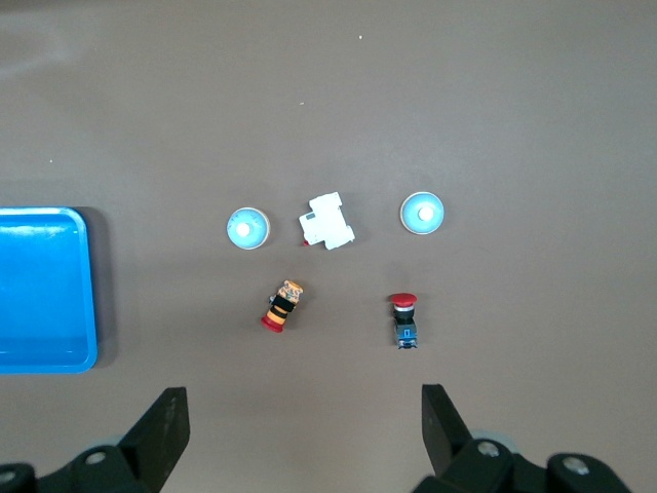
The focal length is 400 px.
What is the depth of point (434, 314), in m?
0.618
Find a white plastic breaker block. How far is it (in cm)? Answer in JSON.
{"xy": [326, 222], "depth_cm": 57.6}
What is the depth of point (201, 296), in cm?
63.2
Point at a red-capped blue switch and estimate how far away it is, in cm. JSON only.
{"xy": [404, 319], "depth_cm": 59.1}
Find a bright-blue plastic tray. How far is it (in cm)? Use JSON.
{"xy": [41, 290], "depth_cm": 63.7}
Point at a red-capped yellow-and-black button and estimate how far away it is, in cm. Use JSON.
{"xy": [281, 306], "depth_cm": 60.0}
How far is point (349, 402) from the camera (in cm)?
64.0
